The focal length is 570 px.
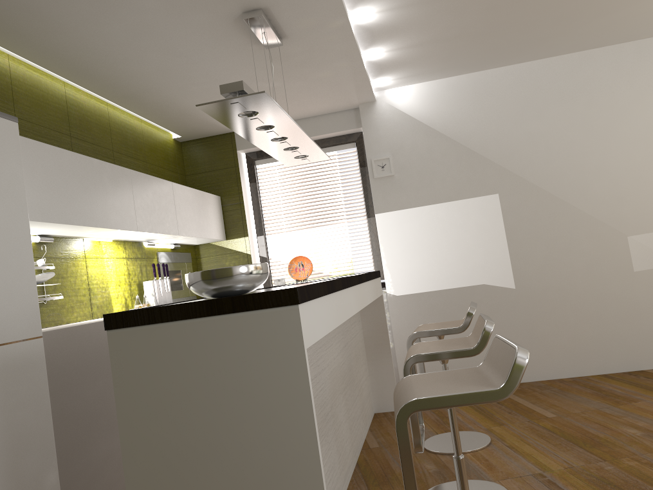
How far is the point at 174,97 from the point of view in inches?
172

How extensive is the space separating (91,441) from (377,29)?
9.98 feet

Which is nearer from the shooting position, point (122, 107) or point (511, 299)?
point (122, 107)

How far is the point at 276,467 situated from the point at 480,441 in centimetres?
213

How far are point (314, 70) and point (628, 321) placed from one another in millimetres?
3308

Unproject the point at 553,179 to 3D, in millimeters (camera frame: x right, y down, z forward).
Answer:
(1959, -569, 4922)

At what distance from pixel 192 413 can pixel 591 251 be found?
13.4 feet

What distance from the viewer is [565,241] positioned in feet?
16.1

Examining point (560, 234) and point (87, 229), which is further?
point (560, 234)

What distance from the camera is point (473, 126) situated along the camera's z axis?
5055 millimetres

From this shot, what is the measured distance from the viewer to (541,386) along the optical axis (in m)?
4.71

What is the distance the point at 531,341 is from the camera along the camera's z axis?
492 centimetres

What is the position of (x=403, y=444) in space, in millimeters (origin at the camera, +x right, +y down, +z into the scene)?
(238, 615, 1757)

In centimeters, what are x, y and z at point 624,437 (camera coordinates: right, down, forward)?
(170, 110, 326)

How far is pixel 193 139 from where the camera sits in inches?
222

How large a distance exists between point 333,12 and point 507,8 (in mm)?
1298

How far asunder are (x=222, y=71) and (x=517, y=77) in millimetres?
2624

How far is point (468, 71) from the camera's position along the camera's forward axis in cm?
502

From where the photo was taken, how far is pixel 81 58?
11.3 ft

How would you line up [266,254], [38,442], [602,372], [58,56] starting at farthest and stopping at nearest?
[266,254], [602,372], [58,56], [38,442]

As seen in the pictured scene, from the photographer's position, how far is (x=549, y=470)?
116 inches

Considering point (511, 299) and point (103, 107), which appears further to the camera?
point (511, 299)

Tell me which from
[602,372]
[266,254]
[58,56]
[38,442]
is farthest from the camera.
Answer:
[266,254]
